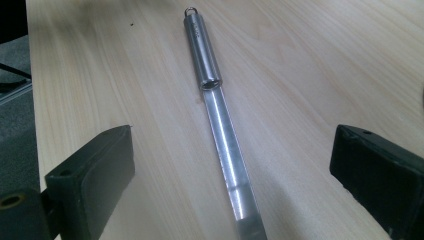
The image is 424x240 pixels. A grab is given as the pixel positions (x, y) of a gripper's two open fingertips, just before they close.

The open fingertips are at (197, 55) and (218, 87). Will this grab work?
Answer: No

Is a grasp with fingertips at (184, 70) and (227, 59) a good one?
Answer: Yes

